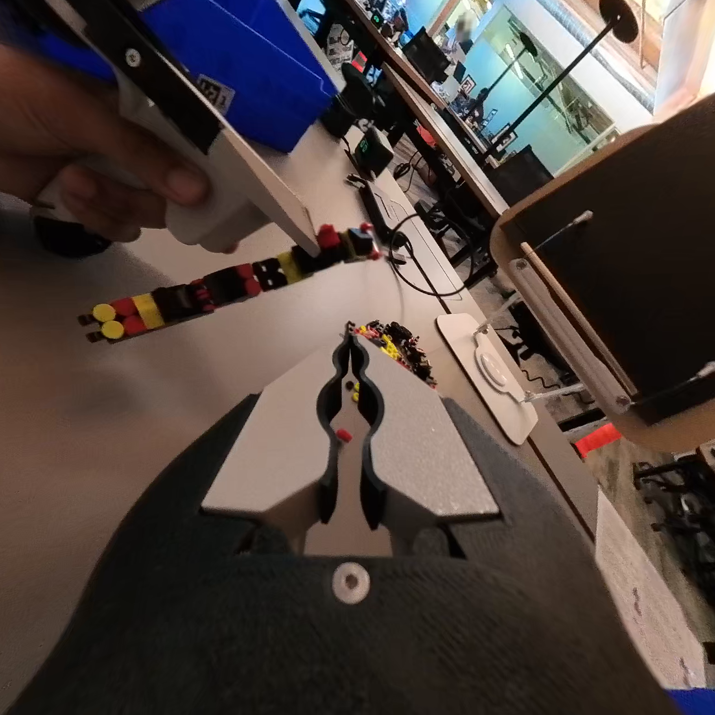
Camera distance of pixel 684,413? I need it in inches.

It's 13.5 inches away.

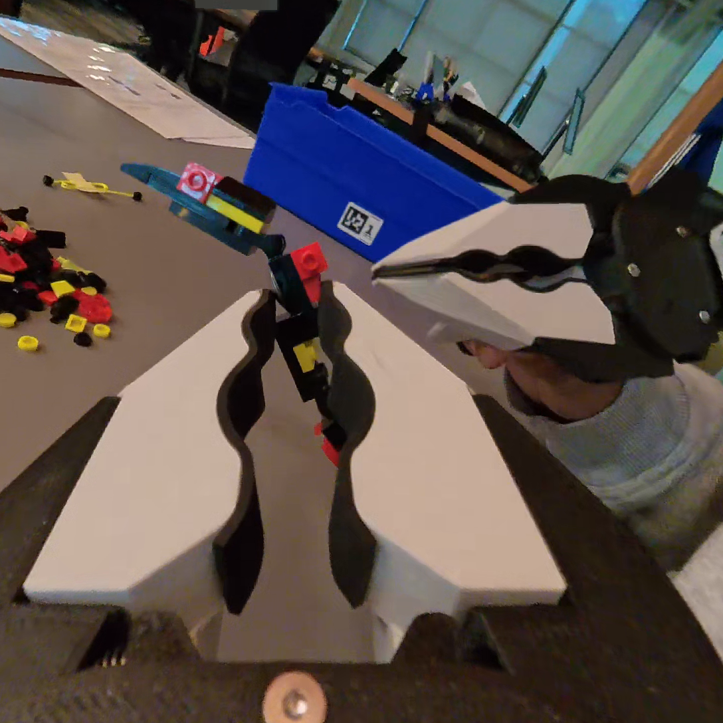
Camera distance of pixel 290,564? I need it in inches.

It's 8.3 inches away.

